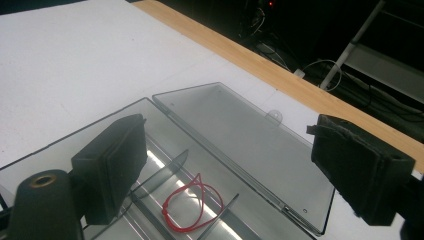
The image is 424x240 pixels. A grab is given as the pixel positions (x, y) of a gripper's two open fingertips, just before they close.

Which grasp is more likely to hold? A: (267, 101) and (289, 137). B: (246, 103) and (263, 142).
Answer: A

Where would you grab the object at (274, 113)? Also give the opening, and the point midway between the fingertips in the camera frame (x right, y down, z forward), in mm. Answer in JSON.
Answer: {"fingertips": [[260, 107], [290, 128]], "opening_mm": 46, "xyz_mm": [81, -3, 279]}

